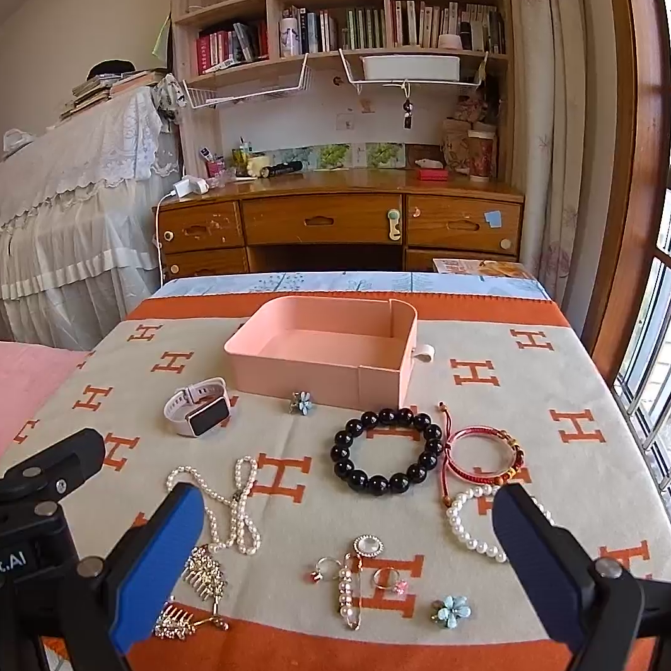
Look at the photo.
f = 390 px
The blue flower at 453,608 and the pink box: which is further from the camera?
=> the pink box
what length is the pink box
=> 207 millimetres
